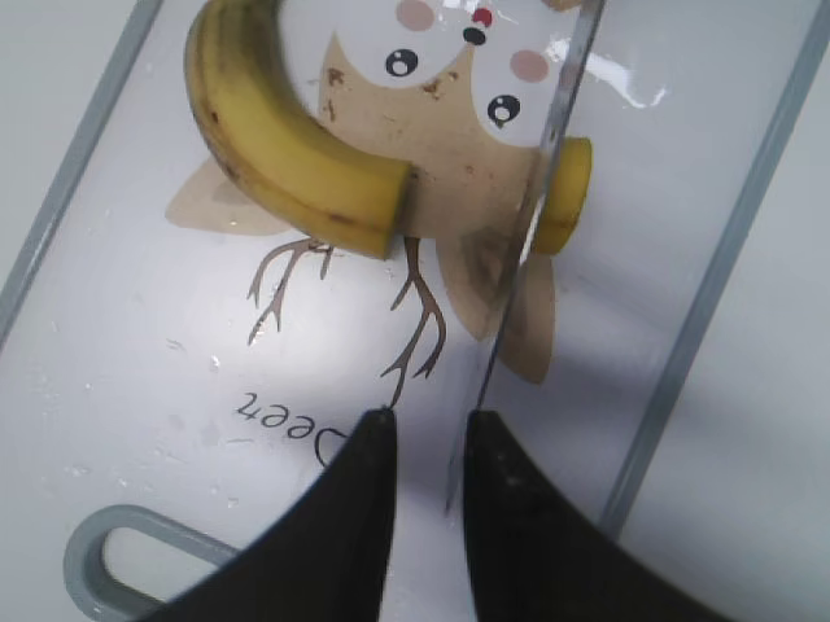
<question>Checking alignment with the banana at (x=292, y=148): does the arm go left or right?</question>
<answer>left</answer>
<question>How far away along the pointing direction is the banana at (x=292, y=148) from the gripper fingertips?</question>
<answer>around 0.093 m</answer>
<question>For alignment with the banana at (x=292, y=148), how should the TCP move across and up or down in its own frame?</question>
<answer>left 0.040 m / up 0.045 m</answer>
